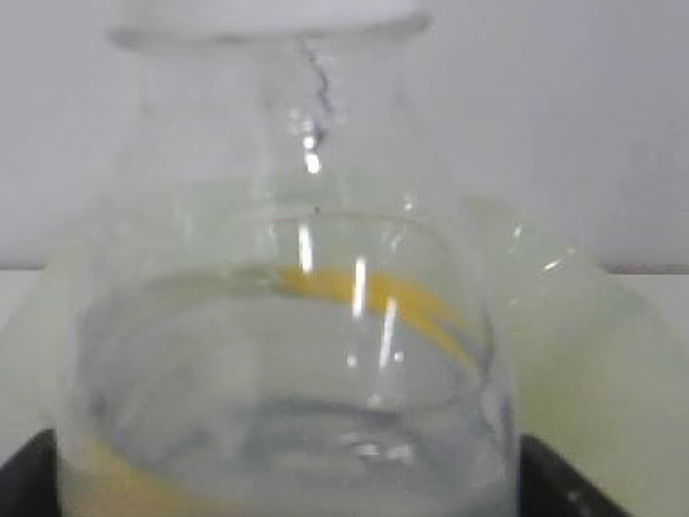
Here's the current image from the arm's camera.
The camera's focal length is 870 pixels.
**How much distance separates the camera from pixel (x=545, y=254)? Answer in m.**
0.341 m.

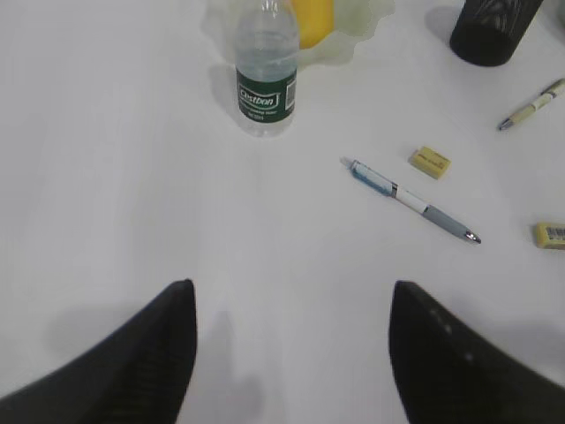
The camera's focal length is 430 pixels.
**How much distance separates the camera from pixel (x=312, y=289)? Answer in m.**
0.362 m.

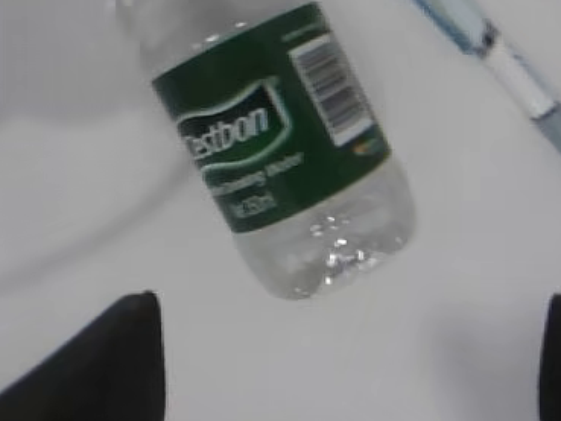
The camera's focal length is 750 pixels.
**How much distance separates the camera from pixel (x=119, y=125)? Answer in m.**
0.261 m.

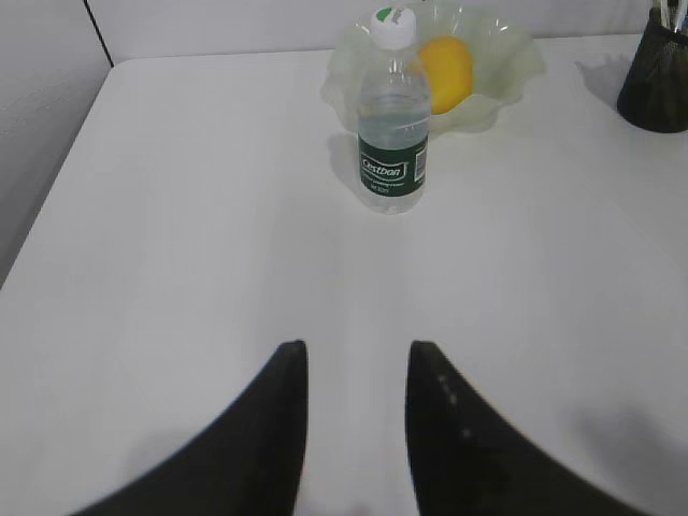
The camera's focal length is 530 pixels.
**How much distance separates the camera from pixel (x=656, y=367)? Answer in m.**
0.370 m.

